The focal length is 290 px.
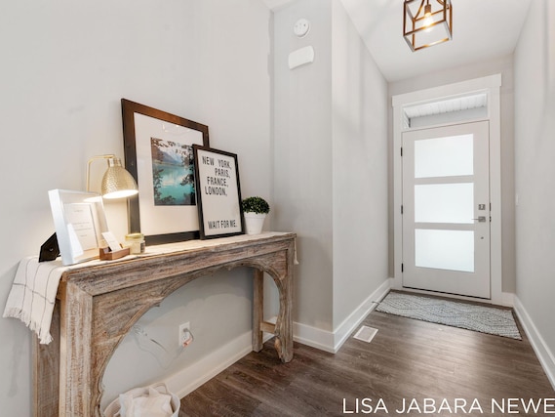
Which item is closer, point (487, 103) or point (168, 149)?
point (168, 149)

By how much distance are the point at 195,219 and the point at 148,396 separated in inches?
35.4

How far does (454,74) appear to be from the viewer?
11.2 feet

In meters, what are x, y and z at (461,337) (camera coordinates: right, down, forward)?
(1.52, 1.06, 2.38)

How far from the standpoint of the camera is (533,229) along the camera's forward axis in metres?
2.31

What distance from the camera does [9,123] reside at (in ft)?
3.33

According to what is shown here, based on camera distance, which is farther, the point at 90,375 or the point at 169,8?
the point at 169,8

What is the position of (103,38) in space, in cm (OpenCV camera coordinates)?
(-79, -77, 129)

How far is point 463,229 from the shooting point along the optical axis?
11.1ft

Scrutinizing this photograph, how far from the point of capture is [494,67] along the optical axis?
10.6 ft

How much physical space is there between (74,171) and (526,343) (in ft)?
10.6

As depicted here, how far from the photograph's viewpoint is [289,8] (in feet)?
7.66

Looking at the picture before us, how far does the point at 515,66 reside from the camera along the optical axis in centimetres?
302

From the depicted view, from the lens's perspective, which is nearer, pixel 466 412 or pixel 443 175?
pixel 466 412

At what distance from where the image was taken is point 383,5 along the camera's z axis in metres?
2.38

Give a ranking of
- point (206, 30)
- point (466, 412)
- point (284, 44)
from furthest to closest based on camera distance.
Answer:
point (284, 44), point (206, 30), point (466, 412)

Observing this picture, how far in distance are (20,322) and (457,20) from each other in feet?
12.0

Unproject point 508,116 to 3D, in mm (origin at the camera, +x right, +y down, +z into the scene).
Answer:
(2515, -998, 3157)

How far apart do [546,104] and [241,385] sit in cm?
267

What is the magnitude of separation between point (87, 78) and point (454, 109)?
13.9 ft

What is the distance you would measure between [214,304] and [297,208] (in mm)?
954

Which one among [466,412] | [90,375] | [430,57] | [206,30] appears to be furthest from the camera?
[430,57]

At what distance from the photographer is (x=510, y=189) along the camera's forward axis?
3157mm
